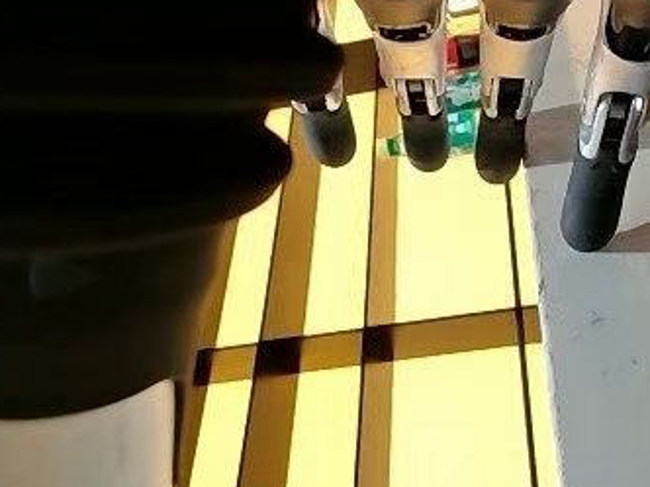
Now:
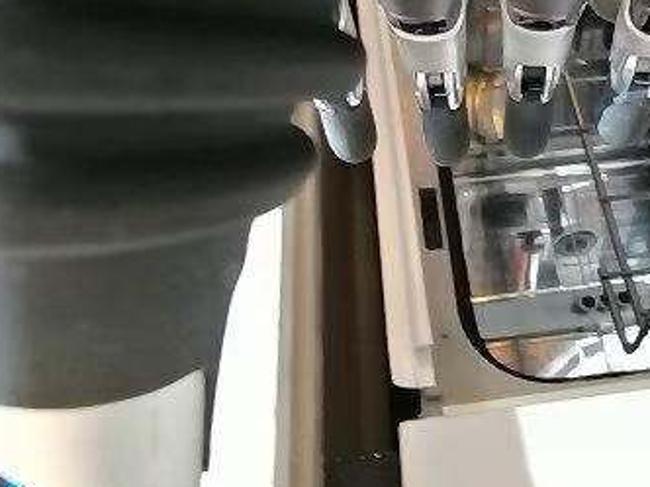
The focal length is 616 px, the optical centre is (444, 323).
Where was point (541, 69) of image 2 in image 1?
moved
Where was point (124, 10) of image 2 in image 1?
on the gripper
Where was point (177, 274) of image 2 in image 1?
on the gripper
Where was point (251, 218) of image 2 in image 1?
on the gripper
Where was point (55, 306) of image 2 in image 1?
on the gripper
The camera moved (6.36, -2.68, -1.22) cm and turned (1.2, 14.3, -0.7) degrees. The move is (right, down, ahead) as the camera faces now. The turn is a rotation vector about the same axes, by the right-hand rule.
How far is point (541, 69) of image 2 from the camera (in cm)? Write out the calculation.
Match in image 1: it moved, so can't triangulate
Depth ≈ 14.9 cm
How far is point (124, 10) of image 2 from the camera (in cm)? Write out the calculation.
Match in image 1: it moves with the camera, so can't triangulate
Depth ≈ 4.4 cm
